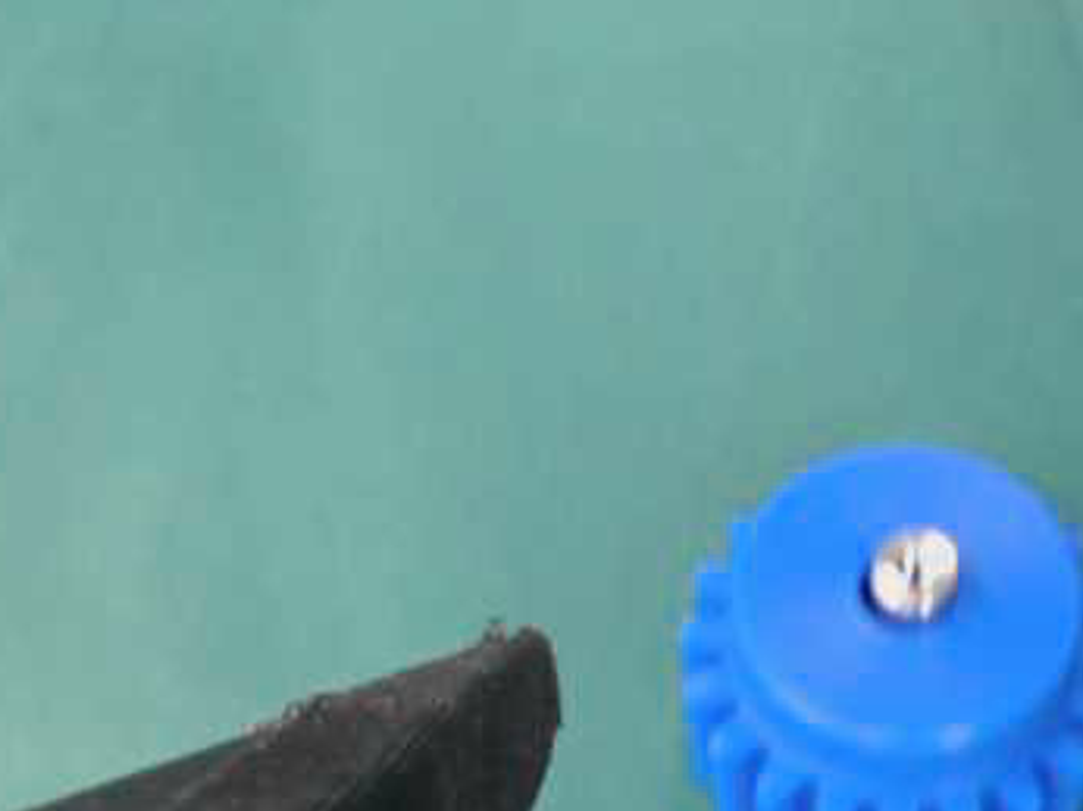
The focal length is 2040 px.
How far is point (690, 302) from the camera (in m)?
0.359
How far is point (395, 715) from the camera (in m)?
0.127
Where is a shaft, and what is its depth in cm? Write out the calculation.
Pixel: (915, 571)
Endpoints: (868, 574), (956, 574)
Apparent size = 956 - 868 = 88 px
Physical size ≈ 1.2 cm
Depth = focal length * physical size / apparent size = 2040 * 1.2 / 88 = 27.8 cm
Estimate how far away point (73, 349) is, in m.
0.352
